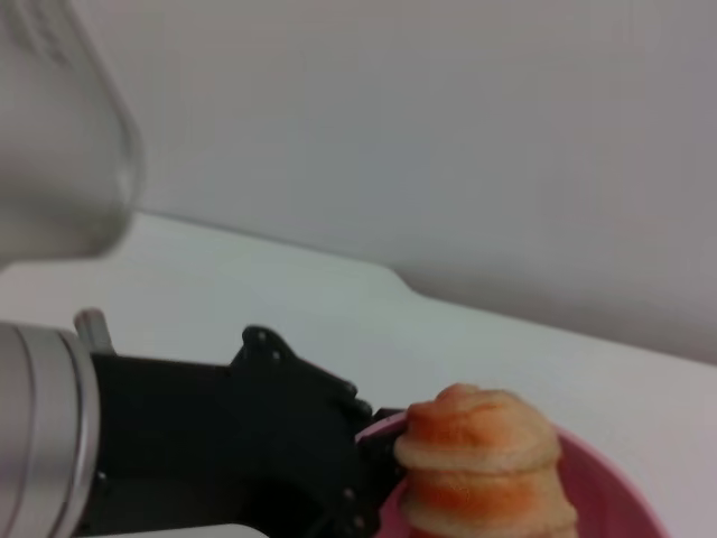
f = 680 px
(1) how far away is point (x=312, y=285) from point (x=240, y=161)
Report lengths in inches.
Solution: Around 4.4 in
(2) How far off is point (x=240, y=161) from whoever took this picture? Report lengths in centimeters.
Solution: Around 53.2 cm
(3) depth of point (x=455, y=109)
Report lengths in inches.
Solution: Around 16.6 in
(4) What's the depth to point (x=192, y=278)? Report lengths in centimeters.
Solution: Around 56.2 cm
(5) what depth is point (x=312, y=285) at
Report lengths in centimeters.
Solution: Around 54.8 cm
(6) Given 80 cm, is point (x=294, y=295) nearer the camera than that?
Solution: Yes
